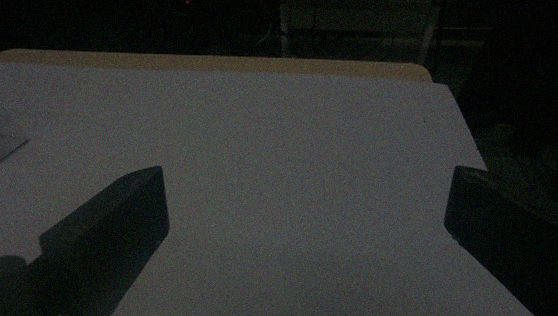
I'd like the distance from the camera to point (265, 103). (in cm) Its depth is about 34.5 cm.
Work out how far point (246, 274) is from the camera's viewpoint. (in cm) Approximately 19.5 cm.
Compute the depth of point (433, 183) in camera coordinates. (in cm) It's about 24.3 cm away.
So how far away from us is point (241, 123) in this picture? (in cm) I'd say 32.0 cm.
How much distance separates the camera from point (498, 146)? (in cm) Close to 113.0 cm.
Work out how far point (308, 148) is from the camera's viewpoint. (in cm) Close to 28.4 cm.
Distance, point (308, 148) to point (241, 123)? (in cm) Around 8.5 cm.
